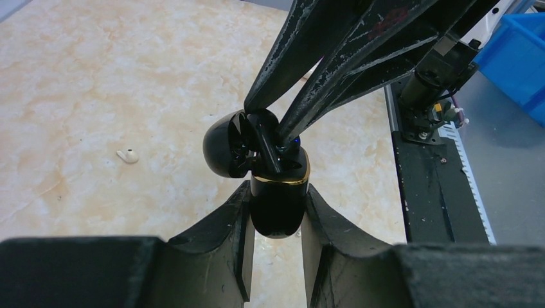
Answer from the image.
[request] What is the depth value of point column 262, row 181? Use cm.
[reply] 9.7 cm
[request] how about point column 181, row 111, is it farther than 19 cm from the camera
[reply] yes
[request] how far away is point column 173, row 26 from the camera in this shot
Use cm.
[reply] 55.7 cm
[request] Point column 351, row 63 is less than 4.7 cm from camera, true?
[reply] no
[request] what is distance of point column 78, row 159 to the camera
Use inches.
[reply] 14.1 in
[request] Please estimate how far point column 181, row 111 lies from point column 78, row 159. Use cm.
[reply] 15.2 cm
